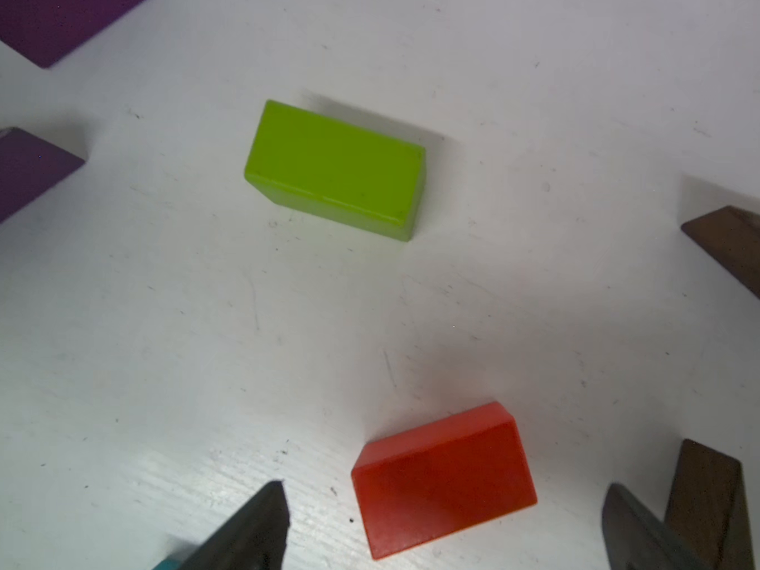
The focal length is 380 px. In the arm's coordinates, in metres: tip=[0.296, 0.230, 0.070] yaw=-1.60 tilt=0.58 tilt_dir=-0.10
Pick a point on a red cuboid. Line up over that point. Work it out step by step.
Red cuboid: at (445, 482)
Going straight down, the gripper lands at: (430, 462)
Error right in the image ≈ 0.005 m
Error up in the image ≈ -0.006 m
Image right, in the arm's axes = (cos(yaw), sin(yaw)) = (cos(-1.60), sin(-1.60)) = (-0.029, -1.000)
Image up, in the arm's axes = (-sin(yaw), cos(yaw)) = (1.000, -0.029)
Move = error right × image right + error up × image up = 0.005 × (-0.029, -1.000) + (-0.006) × (1.000, -0.029) = (-0.006, -0.005) m
New position = tip + move = (0.296, 0.230) + (-0.006, -0.005) = (0.290, 0.225) m
Length of the move = √((-0.006)² + (-0.005)²) = 0.008 m
Lined up before the move (within 0.02 m)? 0.008 < 0.02, so yes
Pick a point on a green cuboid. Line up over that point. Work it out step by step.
Green cuboid: at (337, 172)
Going straight down, the gripper lands at: (430, 462)
Error right in the image ≈ -0.036 m
Error up in the image ≈ 0.095 m
Image right, in the arm's axes = (cos(yaw), sin(yaw)) = (cos(-1.60), sin(-1.60)) = (-0.029, -1.000)
Image up, in the arm's axes = (-sin(yaw), cos(yaw)) = (1.000, -0.029)
Move = error right × image right + error up × image up = -0.036 × (-0.029, -1.000) + 0.095 × (1.000, -0.029) = (0.096, 0.033) m
New position = tip + move = (0.296, 0.230) + (0.096, 0.033) = (0.392, 0.263) m
Length of the move = √(0.096² + 0.033²) = 0.102 m
Lined up before the move (within 0.02 m)? 0.102 ≥ 0.02, so no
